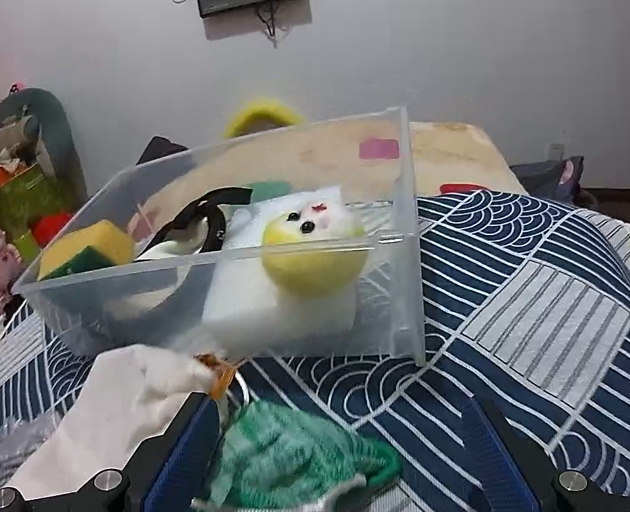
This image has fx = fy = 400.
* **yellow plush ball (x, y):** (314, 261)
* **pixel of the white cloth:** (118, 422)
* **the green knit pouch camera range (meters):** 0.12
